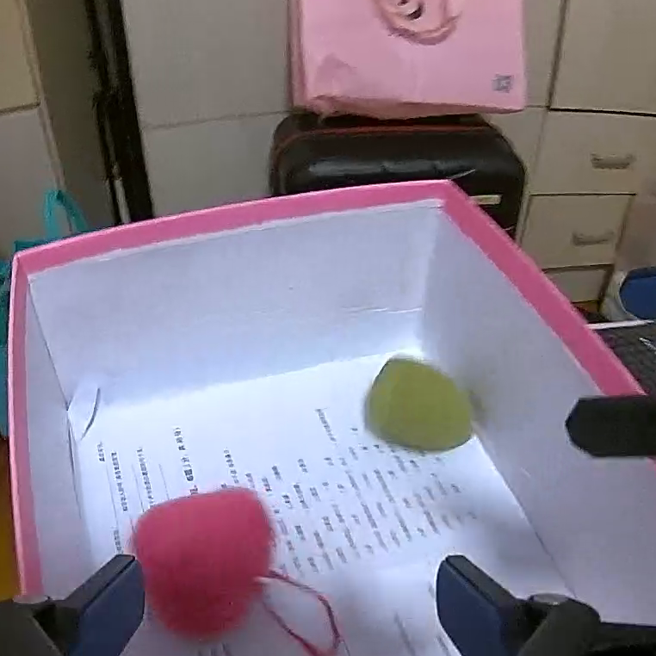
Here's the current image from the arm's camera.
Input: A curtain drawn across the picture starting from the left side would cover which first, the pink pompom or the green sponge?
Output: The pink pompom.
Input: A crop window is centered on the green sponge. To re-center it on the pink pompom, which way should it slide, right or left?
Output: Left.
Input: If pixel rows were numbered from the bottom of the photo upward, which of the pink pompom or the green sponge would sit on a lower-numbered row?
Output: The pink pompom.
